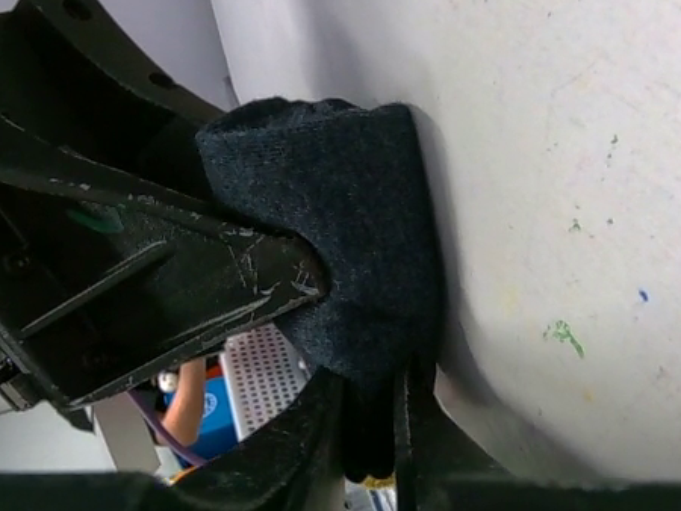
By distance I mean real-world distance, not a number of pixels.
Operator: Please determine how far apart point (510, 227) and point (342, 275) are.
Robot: About 4.6 centimetres.
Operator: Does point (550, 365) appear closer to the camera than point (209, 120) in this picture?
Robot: Yes.
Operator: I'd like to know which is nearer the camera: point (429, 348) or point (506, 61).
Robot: Point (506, 61).
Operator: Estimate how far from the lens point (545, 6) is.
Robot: About 6.3 centimetres.
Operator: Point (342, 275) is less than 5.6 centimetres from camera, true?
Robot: No.
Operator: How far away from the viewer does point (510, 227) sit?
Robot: About 8.6 centimetres.
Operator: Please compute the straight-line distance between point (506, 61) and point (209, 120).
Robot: About 11.0 centimetres.
